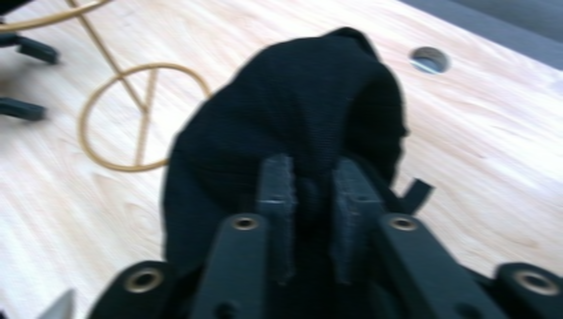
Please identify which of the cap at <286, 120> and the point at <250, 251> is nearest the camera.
point at <250, 251>
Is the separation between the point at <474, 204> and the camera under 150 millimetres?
No
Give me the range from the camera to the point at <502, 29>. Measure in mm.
1268
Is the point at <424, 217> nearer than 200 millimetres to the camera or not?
No
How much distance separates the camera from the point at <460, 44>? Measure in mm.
394
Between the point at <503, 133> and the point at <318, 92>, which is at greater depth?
point at <503, 133>
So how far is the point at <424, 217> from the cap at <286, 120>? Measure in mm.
231
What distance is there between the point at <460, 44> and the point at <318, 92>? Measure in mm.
386
